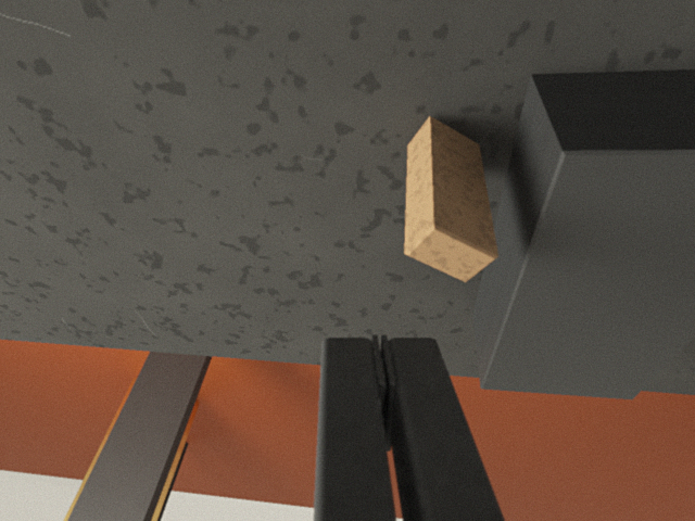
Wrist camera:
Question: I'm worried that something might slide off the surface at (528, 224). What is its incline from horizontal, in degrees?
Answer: approx. 90°

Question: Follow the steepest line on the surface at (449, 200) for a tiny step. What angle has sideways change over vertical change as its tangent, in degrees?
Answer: approx. 0°

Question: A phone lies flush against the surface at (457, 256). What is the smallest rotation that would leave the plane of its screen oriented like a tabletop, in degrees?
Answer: approx. 0°

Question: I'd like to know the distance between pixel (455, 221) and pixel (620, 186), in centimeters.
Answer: approx. 4.3 centimetres

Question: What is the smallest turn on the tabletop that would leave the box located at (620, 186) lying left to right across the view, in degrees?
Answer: approx. 85°

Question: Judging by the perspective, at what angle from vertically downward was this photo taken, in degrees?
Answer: approx. 48°

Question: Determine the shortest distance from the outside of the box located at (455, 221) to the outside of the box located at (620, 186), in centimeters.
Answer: approx. 1.2 centimetres

